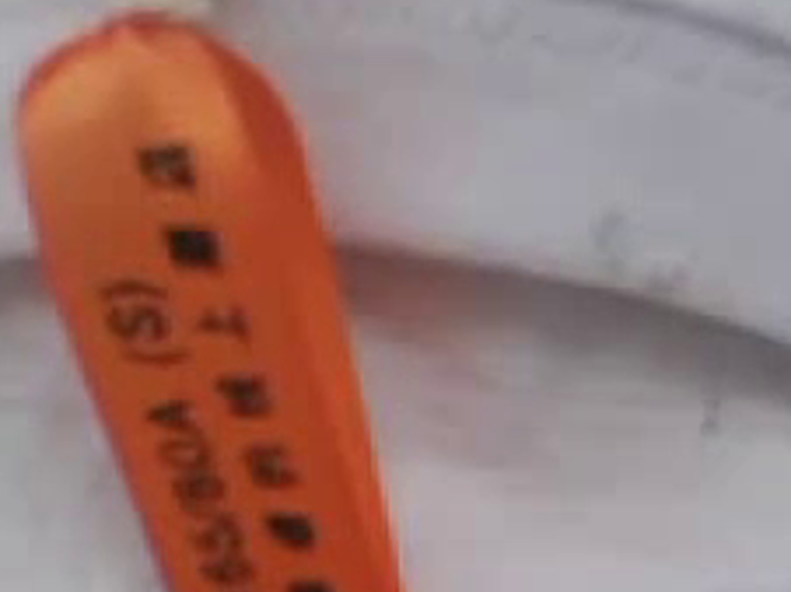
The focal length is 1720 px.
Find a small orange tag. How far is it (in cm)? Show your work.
Location: (183, 246)
Edges: (106, 427), (351, 356)
Apparent span = √((351 − 106)² + (427 − 356)²) = 255 px
Actual span ≈ 1.4 cm
Depth = focal length × actual span ÷ apparent span = 1720 × 1.4 ÷ 255 = 9.4 cm
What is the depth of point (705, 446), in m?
0.108
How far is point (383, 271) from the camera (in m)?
0.104
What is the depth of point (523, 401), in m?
0.107
